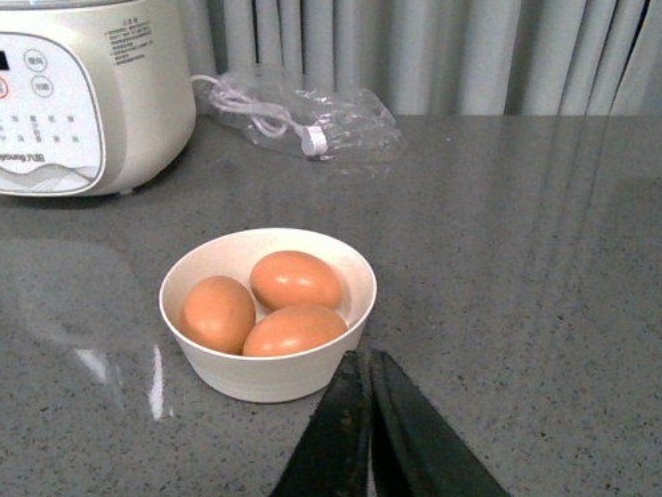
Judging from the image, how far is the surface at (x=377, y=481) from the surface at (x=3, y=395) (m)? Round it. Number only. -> 0.27
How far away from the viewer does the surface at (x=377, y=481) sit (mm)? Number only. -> 91
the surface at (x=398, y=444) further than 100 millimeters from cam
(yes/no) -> No.
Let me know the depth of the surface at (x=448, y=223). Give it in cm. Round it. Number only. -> 45
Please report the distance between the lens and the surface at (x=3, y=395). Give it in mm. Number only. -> 282
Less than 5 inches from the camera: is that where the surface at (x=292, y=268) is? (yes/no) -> No.
